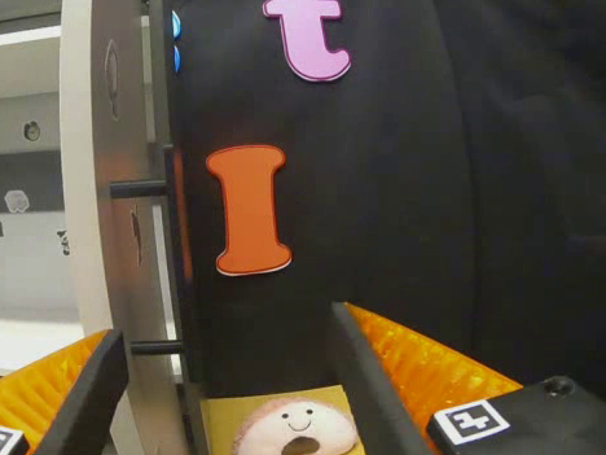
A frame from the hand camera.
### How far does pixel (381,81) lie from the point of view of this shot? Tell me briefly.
The camera is separated from pixel (381,81) by 70.7cm.

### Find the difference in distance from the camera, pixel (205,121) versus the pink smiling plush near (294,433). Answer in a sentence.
The camera's distance to pixel (205,121) is greater than its distance to the pink smiling plush near (294,433) by 15.3cm.

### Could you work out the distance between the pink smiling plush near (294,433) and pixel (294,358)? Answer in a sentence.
From the pink smiling plush near (294,433) to pixel (294,358) it is 24.7cm.

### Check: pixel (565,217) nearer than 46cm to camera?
nope

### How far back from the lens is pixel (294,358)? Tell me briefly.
The camera sees pixel (294,358) at a depth of 73.3cm.

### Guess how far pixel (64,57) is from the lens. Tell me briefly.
In this image, the depth of pixel (64,57) is roughly 11.4cm.

